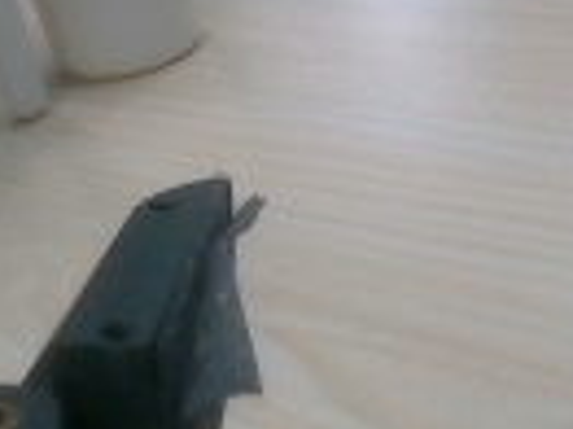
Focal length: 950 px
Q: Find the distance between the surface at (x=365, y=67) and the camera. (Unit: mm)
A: I'd say 391 millimeters.
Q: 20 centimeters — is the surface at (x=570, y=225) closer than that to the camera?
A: No
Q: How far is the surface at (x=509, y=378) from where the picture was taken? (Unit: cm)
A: 22.5 centimeters, roughly.
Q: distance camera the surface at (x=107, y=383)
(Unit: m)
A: Looks like 0.073 meters.
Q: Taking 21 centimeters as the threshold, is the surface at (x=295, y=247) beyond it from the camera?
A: Yes
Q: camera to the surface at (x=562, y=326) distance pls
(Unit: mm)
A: About 237 millimeters.
